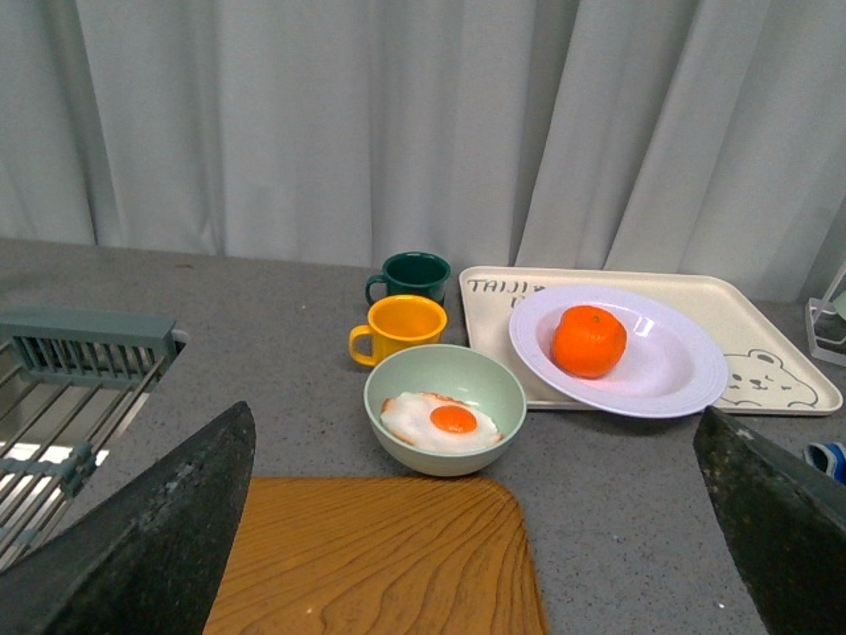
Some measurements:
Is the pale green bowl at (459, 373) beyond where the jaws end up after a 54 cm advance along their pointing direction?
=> Nope
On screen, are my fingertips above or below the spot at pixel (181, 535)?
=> Above
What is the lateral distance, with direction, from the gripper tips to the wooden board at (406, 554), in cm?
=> 2.1 cm left
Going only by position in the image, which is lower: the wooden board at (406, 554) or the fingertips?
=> The wooden board at (406, 554)
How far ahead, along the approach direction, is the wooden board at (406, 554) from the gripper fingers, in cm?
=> 15.5 cm
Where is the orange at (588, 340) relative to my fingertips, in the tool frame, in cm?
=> 15.5 cm right / 20.7 cm down / 36.5 cm forward
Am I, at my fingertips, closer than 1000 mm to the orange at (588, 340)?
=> Yep
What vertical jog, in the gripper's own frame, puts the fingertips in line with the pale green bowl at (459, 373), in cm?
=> 22.0 cm down
